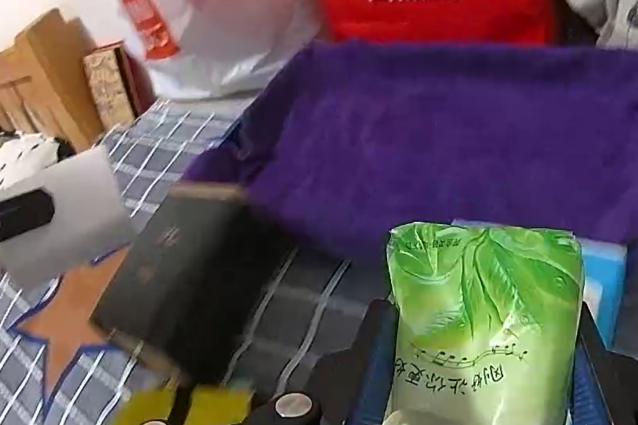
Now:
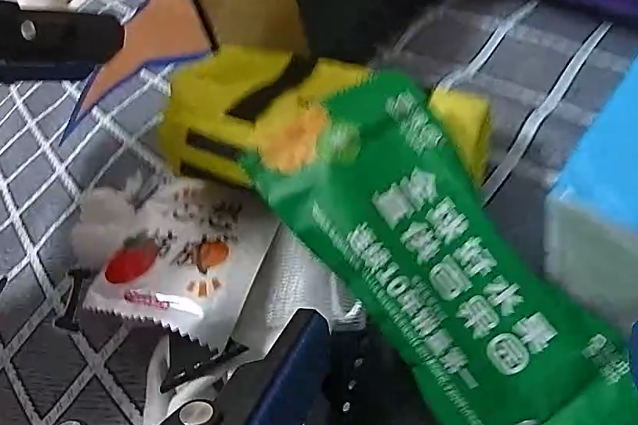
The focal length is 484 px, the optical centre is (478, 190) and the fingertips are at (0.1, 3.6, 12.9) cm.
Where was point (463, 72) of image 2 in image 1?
[298, 355]
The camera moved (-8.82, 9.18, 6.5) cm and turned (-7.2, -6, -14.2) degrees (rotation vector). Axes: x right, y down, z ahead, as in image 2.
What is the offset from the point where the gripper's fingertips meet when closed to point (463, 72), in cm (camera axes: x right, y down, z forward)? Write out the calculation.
Same point in image 1: (298, 355)
Lens distortion: too large to triangulate
Depth by eye: about 21.5 cm
Right of the camera: about -0.7 cm
Down from the camera: about -5.4 cm
From the fingertips = (right, down, depth) - fingertips = (-0.7, -5.4, 21.5) - (0.1, 3.6, 12.9) = (-0.8, -9.0, 8.6) cm
Between the fingers? no
